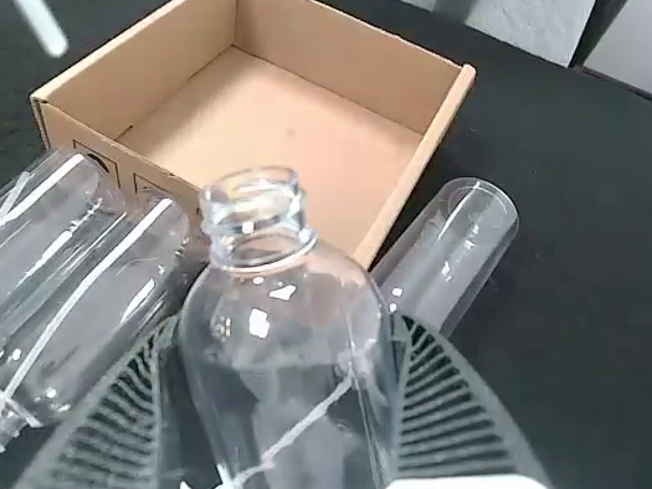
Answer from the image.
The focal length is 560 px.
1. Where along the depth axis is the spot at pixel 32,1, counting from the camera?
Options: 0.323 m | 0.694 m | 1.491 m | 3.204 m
0.323 m
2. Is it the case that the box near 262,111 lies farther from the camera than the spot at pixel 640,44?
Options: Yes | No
No
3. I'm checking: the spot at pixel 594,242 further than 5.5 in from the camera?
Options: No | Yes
Yes
